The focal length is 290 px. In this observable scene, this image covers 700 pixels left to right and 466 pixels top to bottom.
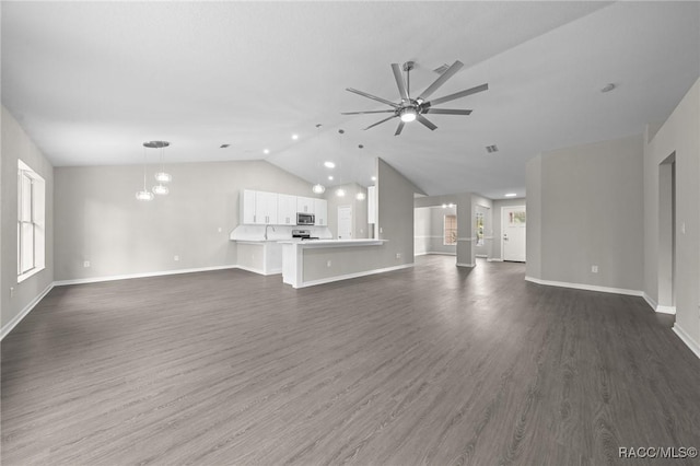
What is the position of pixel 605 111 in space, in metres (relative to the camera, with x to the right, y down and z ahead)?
(3.74, -1.79, 4.18)

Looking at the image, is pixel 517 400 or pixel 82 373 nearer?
pixel 517 400

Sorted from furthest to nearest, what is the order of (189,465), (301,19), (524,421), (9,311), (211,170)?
(211,170) > (9,311) > (301,19) > (524,421) > (189,465)

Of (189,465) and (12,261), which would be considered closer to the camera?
(189,465)

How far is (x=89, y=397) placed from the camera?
1.93 meters

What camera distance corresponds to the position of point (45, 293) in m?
4.99

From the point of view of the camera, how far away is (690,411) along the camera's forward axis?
5.80 feet

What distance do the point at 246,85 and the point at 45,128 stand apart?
9.15ft

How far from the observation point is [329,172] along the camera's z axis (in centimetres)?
893

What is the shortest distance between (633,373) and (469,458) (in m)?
1.82

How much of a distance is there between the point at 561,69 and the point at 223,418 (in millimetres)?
4789

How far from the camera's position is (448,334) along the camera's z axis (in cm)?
309

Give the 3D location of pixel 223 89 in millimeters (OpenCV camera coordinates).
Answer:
(-1415, -1611, 3195)

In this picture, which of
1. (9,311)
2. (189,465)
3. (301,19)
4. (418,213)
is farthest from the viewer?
(418,213)

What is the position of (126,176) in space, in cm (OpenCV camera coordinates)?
(-518, -130, 661)

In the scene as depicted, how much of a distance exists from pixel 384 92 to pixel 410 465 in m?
3.88

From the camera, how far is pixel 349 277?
6730 millimetres

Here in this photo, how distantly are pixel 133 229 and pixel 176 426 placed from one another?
6.70 m

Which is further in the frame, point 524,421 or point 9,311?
point 9,311

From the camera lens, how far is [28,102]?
289 cm

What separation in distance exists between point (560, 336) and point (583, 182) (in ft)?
12.5

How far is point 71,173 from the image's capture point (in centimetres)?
602

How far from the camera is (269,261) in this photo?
23.8 ft
